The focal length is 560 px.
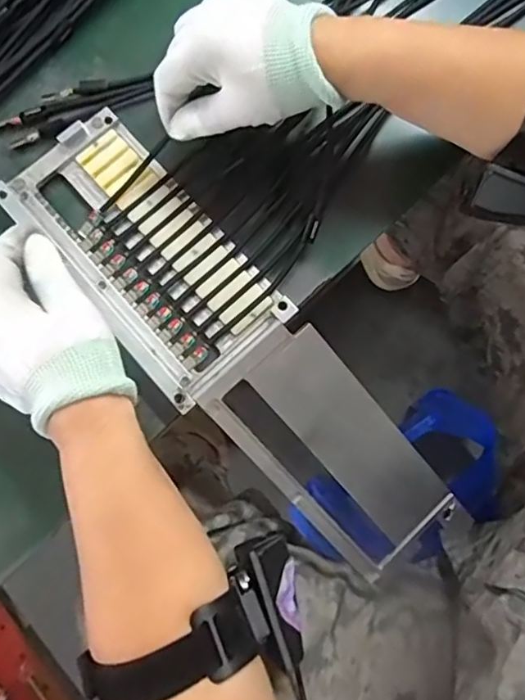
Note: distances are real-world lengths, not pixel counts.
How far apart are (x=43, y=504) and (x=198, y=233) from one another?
0.200m

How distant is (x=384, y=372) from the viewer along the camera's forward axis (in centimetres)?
112.3

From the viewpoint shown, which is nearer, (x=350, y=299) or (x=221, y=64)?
(x=221, y=64)

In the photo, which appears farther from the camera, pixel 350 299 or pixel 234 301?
pixel 350 299

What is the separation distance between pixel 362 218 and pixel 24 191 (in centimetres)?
23.5

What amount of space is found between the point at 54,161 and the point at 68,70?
0.248 feet

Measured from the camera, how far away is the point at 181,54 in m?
0.312

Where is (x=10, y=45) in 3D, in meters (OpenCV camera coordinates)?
(-0.183, -0.222, 0.399)

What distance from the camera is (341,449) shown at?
387 millimetres

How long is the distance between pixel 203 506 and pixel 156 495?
0.161m

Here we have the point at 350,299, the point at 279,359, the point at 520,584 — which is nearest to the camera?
the point at 520,584

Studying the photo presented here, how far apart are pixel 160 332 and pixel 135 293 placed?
0.032 meters

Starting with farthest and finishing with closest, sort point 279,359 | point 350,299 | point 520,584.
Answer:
point 350,299 → point 279,359 → point 520,584

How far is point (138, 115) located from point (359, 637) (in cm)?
39.7

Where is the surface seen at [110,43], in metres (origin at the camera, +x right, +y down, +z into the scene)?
(-0.114, -0.230, 0.407)

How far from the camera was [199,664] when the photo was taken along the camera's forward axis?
0.297m

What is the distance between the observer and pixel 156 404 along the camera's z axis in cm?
37.7

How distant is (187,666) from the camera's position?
29.7 centimetres

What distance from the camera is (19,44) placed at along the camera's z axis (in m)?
0.401

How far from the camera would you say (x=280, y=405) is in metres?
0.373

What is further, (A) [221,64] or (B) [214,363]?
(B) [214,363]

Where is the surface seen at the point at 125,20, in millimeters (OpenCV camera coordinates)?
(-104, -251, 410)

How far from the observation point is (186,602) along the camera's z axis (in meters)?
0.305
